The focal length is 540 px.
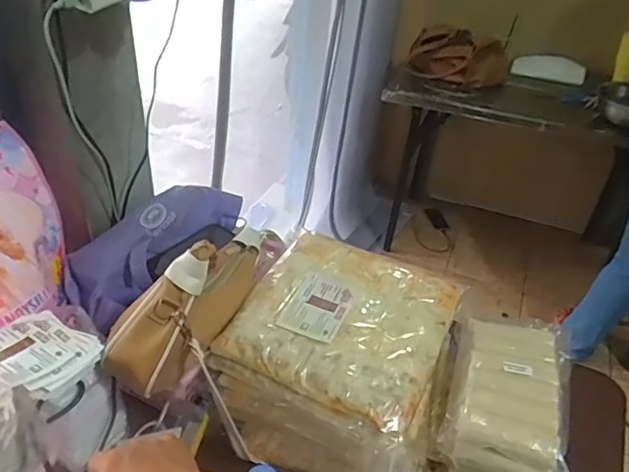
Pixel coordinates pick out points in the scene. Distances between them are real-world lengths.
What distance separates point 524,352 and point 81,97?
0.635 m

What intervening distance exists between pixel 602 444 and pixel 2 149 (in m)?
0.866

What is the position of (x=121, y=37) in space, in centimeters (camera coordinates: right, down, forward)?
(-25.8, -26.6, 71.5)

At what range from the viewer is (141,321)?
552mm

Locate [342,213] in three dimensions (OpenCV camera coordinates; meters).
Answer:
(0.120, -0.094, 2.298)

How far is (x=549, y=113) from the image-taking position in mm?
1840

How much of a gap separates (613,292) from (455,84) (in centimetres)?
86.4

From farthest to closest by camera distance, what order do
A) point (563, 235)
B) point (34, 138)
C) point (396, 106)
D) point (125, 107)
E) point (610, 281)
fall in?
1. point (563, 235)
2. point (396, 106)
3. point (610, 281)
4. point (125, 107)
5. point (34, 138)

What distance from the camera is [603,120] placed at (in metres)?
1.679

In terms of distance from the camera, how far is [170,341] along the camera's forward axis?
1.842ft

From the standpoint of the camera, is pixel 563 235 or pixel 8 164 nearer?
pixel 8 164

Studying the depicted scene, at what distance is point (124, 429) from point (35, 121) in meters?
0.407

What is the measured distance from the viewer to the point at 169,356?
22.39 inches

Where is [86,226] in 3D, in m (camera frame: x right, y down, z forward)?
(-0.327, -0.013, 0.760)

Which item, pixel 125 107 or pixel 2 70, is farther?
pixel 125 107

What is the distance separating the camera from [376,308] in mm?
693

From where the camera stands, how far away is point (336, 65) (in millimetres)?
1593

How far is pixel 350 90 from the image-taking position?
1.738 metres

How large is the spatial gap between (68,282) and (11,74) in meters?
0.271

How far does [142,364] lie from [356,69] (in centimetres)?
130.5

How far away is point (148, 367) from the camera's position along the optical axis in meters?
0.569

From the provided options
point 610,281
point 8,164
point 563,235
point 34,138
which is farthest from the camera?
point 563,235

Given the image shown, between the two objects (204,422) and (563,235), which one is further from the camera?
(563,235)
